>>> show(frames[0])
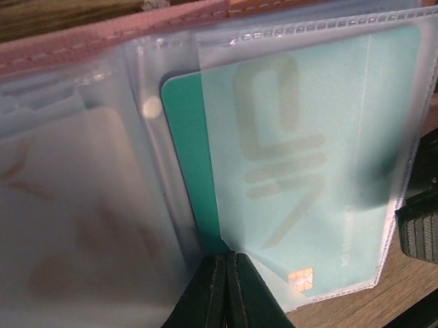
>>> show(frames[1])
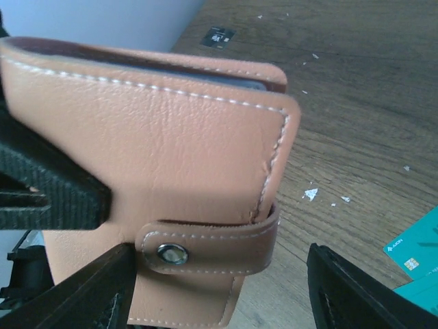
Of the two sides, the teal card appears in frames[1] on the right.
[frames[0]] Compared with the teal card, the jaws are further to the left in the image.
